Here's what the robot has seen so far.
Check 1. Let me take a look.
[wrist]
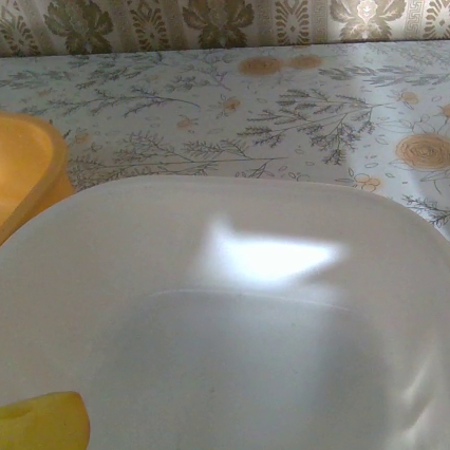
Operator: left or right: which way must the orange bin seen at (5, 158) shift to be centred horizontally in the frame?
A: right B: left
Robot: A
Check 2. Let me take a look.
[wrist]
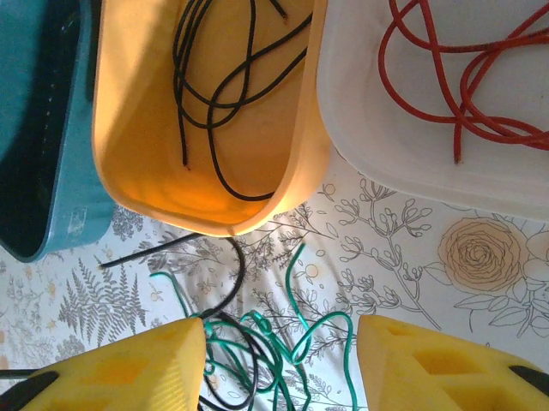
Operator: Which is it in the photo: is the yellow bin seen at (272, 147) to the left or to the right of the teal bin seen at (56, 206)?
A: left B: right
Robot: B
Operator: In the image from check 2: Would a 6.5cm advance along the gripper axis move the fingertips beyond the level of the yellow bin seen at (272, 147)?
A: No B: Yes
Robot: A
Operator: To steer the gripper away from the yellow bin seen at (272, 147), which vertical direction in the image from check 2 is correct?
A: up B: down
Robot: B
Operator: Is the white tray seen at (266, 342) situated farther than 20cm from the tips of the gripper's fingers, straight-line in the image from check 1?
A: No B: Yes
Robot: A
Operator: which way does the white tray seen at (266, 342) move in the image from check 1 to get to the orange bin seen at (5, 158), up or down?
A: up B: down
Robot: A
